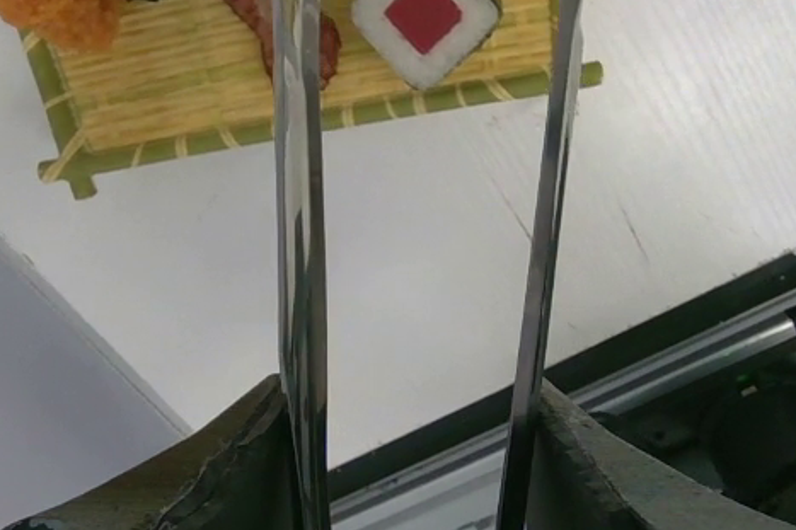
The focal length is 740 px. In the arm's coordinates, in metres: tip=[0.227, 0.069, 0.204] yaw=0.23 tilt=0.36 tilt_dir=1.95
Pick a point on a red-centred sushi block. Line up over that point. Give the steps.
Red-centred sushi block: at (423, 9)
Spot straight below the gripper: (441, 127)
Gap right in the image ≈ -0.005 m
Gap up in the image ≈ 0.052 m
Image right, in the arm's axes = (cos(yaw), sin(yaw)) = (cos(0.23), sin(0.23)) = (0.974, 0.228)
Image up, in the arm's axes = (-sin(yaw), cos(yaw)) = (-0.228, 0.974)
Move = gap right × image right + gap up × image up = -0.005 × (0.974, 0.228) + 0.052 × (-0.228, 0.974) = (-0.017, 0.050) m
Goal = tip + move = (0.227, 0.069) + (-0.017, 0.050) = (0.210, 0.119) m
Length of the move = √((-0.017)² + 0.050²) = 0.053 m
Lined up before moving (within 0.02 m)? 0.053 ≥ 0.02, so no
